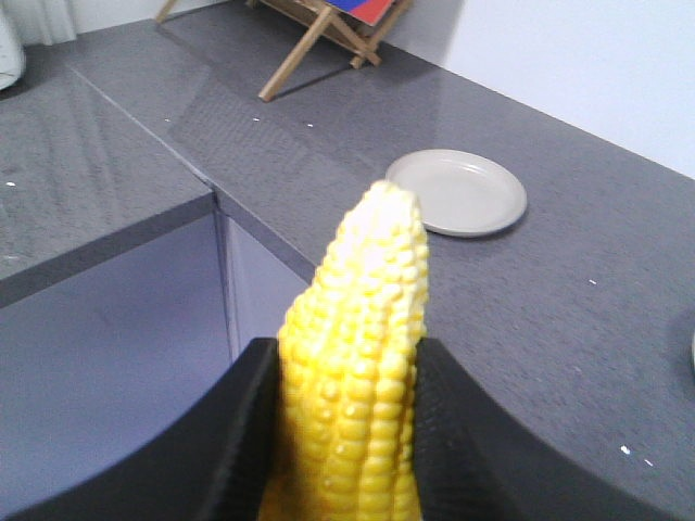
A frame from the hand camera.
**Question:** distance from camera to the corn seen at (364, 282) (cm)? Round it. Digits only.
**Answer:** 11

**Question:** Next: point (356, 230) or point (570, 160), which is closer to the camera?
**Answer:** point (356, 230)

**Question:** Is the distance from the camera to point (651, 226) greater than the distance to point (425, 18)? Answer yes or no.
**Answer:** no

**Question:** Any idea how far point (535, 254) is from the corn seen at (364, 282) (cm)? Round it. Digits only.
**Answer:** 66

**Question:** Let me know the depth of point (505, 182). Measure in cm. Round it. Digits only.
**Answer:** 82

